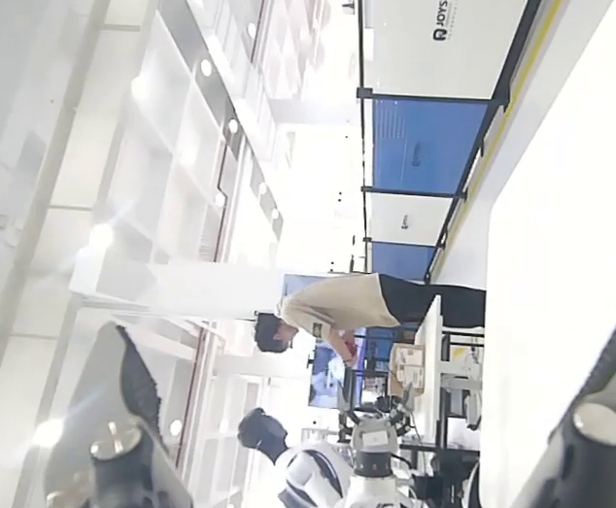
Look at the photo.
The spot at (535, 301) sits 22.2in from the camera.
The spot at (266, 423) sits 80.9in from the camera.
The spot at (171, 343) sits 213.4in from the camera.
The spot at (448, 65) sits 113.8in from the camera.
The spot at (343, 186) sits 226.2in from the camera.
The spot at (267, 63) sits 239.3in from the camera.
